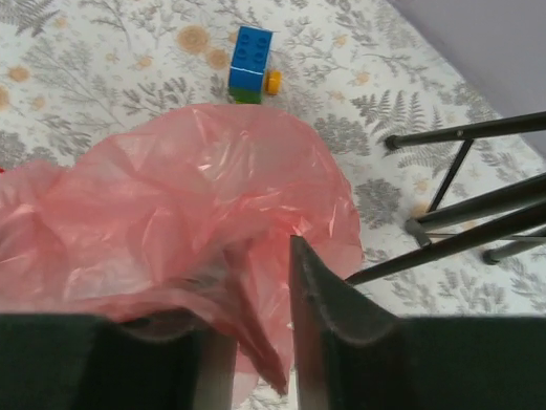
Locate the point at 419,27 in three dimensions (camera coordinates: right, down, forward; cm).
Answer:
(19.7, -23.8, 54.3)

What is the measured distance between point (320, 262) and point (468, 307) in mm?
432

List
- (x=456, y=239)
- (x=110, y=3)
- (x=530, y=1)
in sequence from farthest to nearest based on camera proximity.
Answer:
1. (x=110, y=3)
2. (x=530, y=1)
3. (x=456, y=239)

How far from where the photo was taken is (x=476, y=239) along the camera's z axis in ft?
0.921

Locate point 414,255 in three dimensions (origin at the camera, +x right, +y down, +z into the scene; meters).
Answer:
(0.116, 0.041, 0.339)

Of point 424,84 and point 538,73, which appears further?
point 424,84

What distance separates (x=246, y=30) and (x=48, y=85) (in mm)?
262

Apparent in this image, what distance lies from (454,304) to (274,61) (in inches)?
14.31

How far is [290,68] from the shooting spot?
20.23 inches

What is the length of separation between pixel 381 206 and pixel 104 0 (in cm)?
43.0

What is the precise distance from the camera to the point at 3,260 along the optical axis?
0.148 metres

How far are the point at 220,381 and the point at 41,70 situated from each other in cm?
50.3

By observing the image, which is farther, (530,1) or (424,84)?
(424,84)

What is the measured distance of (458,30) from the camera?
0.508 metres

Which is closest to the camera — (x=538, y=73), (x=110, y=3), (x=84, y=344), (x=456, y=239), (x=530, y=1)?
(x=84, y=344)

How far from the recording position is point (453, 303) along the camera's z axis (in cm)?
47.8

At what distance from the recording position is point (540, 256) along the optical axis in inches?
19.66

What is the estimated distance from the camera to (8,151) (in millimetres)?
460

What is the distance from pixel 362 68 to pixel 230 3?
190 mm

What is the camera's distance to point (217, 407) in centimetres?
10.1

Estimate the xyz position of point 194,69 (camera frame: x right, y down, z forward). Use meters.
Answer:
(-0.097, -0.167, 0.501)

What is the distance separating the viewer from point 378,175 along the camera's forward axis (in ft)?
1.635
